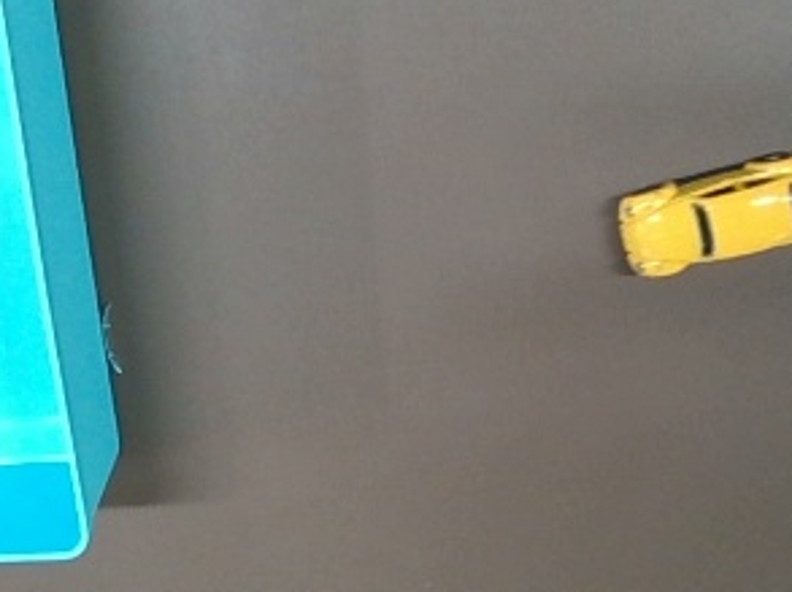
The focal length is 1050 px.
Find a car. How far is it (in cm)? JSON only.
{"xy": [725, 212], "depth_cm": 54.0}
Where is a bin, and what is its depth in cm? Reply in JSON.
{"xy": [60, 236], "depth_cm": 54.0}
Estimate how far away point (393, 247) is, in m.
0.589
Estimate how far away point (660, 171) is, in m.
0.572
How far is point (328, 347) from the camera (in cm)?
60.6
